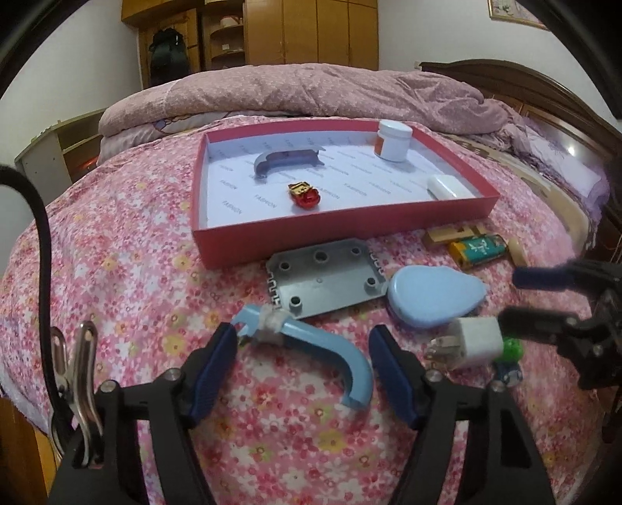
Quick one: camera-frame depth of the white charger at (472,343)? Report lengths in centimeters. I'd say 9.4 centimeters.
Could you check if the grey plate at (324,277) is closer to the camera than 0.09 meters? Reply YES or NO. NO.
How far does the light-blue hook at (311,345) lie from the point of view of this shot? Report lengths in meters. Estimated at 0.102 meters.
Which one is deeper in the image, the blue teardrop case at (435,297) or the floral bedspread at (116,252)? The farther one is the floral bedspread.
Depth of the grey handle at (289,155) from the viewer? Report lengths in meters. I'd estimate 0.216 meters.
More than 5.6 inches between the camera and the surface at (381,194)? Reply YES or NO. YES.
